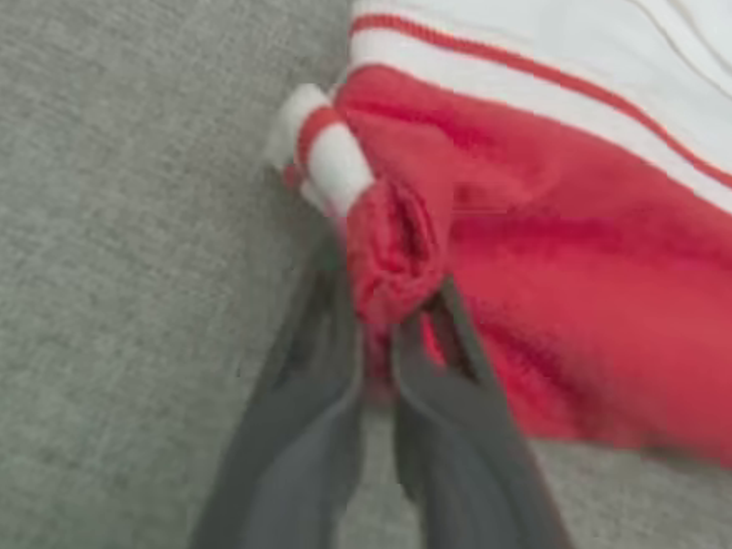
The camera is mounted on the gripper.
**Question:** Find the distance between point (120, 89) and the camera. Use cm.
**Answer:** 12.6 cm

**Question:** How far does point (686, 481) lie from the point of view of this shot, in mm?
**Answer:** 137 mm

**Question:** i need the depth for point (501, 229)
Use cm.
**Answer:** 12.8 cm

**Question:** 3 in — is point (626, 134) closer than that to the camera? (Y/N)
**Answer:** N

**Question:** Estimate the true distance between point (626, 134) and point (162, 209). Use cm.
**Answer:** 7.5 cm

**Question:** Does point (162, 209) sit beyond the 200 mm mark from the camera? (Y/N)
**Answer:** N

